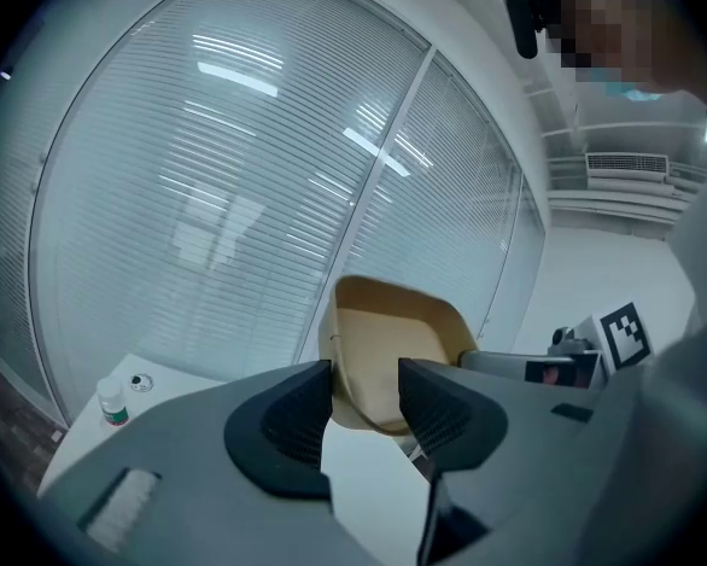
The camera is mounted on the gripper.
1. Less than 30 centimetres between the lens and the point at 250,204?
no
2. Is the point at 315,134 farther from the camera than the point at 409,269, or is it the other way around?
the point at 409,269
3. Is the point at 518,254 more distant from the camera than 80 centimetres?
yes
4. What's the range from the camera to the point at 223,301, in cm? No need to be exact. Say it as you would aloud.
forty-three centimetres
